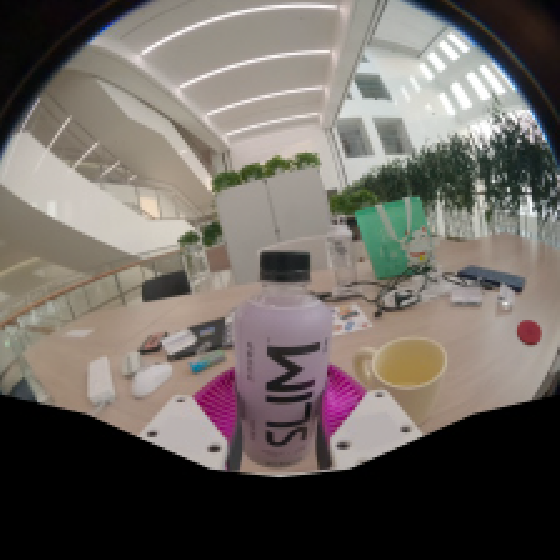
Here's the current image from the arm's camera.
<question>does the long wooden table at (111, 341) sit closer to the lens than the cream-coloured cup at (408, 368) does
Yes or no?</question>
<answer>No</answer>
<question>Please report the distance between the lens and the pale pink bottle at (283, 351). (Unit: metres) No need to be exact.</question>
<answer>About 0.1m</answer>
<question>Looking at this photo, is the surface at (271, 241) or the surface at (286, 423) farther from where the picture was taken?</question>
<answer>The surface at (271, 241)</answer>
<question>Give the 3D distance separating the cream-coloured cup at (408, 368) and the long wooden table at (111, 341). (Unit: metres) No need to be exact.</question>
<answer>About 1.0m</answer>
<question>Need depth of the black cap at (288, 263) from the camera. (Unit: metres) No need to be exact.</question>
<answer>About 0.1m</answer>
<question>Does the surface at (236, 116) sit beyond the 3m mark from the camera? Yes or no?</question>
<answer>Yes</answer>
